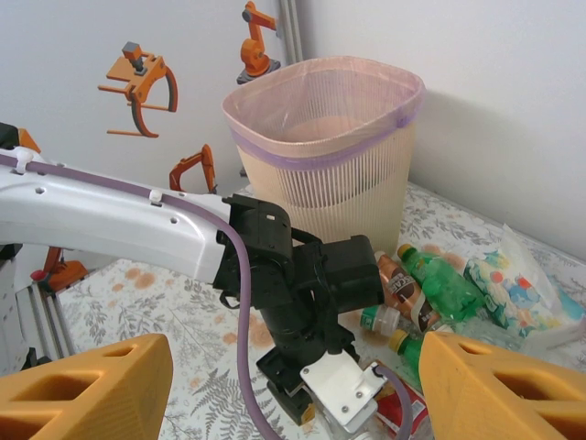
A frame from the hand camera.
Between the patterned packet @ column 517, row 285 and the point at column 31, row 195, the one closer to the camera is the point at column 31, row 195.
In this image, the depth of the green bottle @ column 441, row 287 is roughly 52.5 cm.
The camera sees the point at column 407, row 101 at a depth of 43.7 cm.
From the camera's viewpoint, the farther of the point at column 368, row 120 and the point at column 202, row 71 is the point at column 202, row 71.
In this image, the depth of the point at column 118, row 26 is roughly 64.3 cm.
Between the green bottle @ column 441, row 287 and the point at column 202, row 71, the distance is 63.8 cm.
